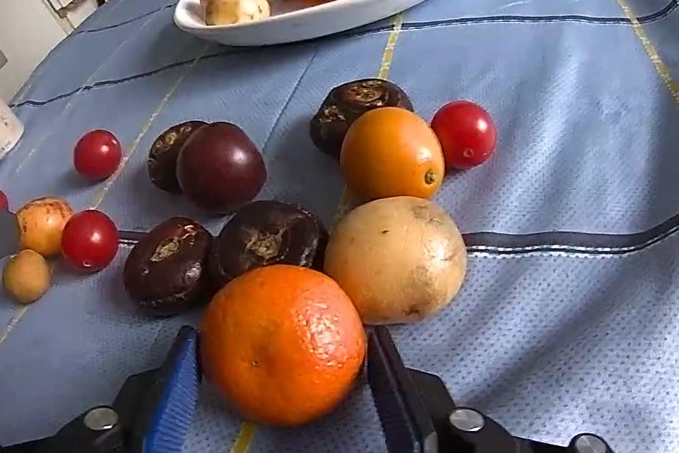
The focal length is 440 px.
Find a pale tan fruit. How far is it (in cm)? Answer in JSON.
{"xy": [395, 259], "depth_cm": 11.9}
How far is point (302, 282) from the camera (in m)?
0.113
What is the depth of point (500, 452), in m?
0.062
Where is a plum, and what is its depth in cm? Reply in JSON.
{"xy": [222, 167], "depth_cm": 17.5}
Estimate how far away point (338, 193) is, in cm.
17.8
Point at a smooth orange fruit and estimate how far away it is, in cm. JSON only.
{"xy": [391, 153], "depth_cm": 13.9}
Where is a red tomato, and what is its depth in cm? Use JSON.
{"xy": [462, 134], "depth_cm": 15.0}
